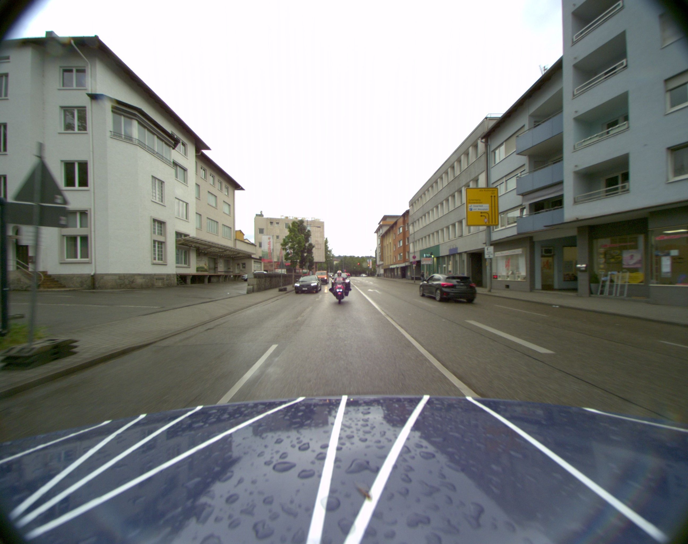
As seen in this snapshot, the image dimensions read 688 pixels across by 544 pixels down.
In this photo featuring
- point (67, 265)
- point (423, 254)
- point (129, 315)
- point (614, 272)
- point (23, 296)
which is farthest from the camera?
point (423, 254)

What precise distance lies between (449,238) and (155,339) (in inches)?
1164

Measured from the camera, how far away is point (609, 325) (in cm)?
746

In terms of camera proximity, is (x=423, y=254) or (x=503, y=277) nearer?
(x=503, y=277)

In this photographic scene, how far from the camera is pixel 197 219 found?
3055cm

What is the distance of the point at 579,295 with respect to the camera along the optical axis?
1339 centimetres

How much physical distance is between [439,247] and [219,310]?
90.2 feet

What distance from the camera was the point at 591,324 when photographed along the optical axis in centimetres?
758

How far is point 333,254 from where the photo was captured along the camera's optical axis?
79.9 m

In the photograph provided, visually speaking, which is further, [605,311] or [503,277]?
[503,277]

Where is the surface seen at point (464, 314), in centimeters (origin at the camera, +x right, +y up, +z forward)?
(439, -148, 892)

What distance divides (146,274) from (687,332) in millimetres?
29248

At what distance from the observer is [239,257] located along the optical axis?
4399 cm

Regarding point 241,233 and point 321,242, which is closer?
point 241,233

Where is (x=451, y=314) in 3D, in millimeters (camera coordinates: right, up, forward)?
(3884, -1471, 8856)

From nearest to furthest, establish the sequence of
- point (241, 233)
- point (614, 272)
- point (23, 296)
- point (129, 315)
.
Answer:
point (23, 296), point (129, 315), point (614, 272), point (241, 233)

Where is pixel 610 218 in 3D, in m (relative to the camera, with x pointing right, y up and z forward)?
(12.06, 2.54, 10.99)

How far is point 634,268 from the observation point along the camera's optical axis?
13505 mm

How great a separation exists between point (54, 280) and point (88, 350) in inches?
797

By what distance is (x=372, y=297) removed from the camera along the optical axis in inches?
601

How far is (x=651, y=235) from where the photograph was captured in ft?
35.6

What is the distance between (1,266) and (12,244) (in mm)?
2080

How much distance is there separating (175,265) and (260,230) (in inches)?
1482
